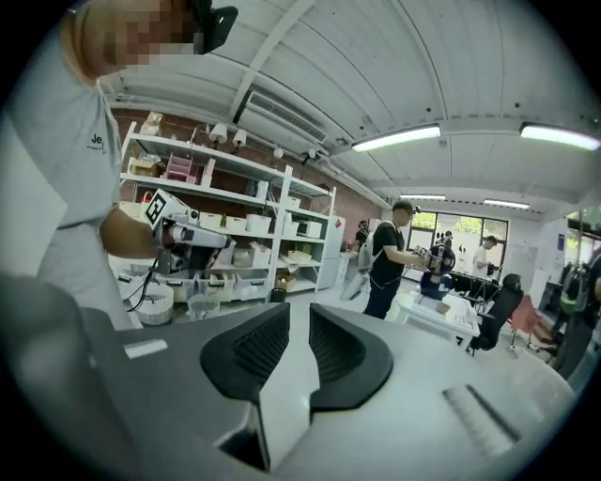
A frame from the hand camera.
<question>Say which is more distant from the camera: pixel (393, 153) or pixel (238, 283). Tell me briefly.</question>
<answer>Probably pixel (393, 153).</answer>
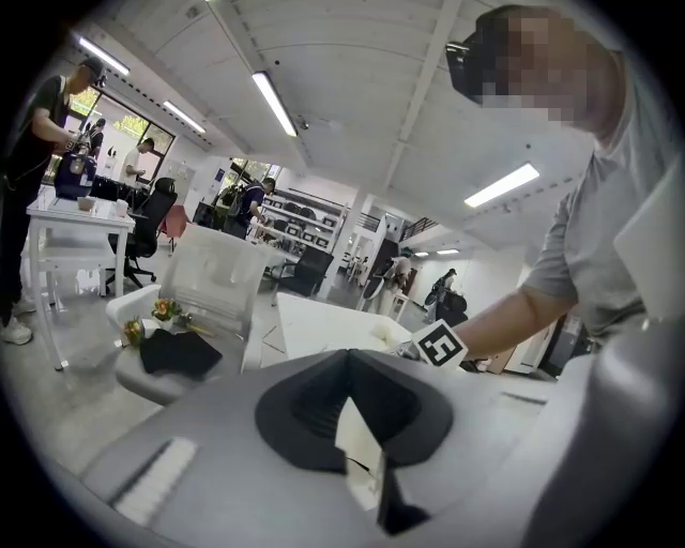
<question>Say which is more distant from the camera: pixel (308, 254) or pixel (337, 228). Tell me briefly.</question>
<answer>Probably pixel (337, 228).</answer>
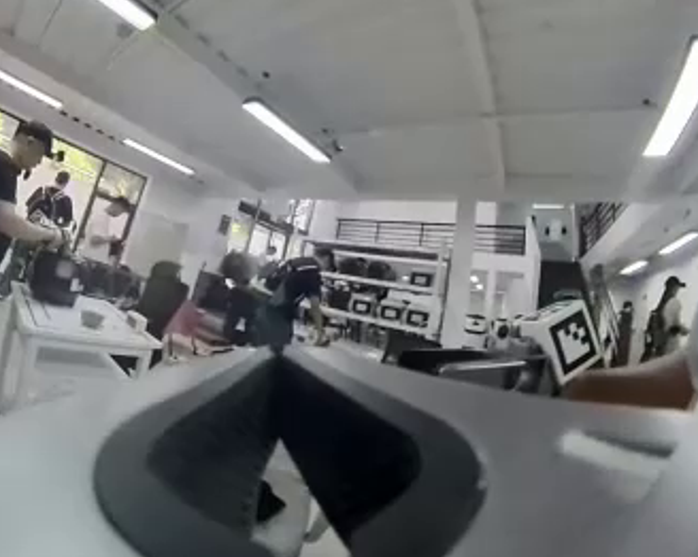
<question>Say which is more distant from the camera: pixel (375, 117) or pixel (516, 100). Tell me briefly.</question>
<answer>Probably pixel (375, 117).</answer>
